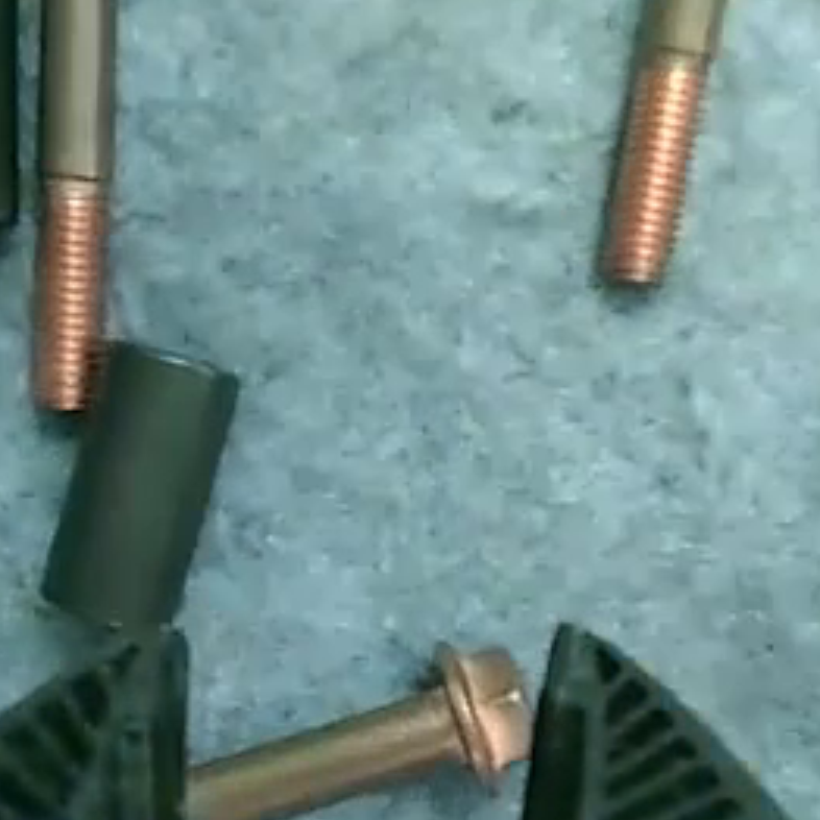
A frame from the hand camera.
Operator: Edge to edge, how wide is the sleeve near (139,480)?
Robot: ~1.6 centimetres.
